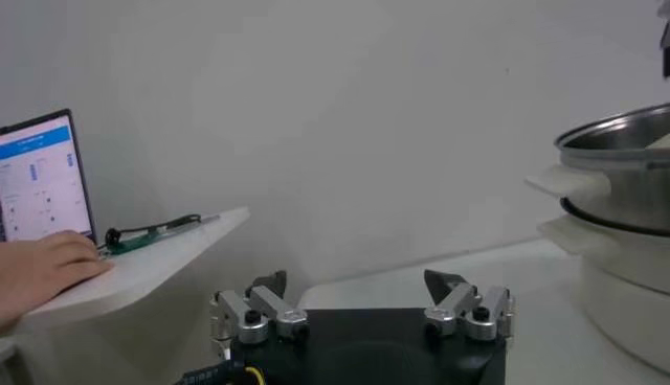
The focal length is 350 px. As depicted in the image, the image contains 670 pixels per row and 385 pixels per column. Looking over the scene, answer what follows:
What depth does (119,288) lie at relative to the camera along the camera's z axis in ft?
1.117

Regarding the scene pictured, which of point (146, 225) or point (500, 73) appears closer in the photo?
point (500, 73)

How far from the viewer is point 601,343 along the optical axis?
14.49 inches

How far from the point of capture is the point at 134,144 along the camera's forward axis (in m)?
0.718

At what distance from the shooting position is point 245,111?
0.677 m

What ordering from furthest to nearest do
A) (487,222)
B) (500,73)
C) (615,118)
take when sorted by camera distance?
(487,222), (500,73), (615,118)

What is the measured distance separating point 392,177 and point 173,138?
452mm

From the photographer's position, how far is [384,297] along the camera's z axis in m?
0.609

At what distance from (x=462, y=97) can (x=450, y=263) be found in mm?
311

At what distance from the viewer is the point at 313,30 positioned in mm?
632

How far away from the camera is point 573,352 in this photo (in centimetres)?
36.8

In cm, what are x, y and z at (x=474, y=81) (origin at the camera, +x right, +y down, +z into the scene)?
(25.2, -21.1, 61.9)

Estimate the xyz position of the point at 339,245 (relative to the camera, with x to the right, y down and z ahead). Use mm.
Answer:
(10, 98, 718)

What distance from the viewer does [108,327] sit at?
0.826 meters

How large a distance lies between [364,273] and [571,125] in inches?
18.72

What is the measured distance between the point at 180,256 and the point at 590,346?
1.554 feet

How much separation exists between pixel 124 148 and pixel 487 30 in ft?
2.445

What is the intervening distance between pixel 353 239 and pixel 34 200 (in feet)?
2.023

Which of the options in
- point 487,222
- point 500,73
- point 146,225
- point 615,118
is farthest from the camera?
point 146,225

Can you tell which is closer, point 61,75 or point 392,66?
point 392,66

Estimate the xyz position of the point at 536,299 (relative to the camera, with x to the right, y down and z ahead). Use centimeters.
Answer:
(27.9, 14.0, 47.5)

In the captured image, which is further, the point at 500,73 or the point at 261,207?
the point at 261,207

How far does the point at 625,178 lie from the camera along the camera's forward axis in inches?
11.59
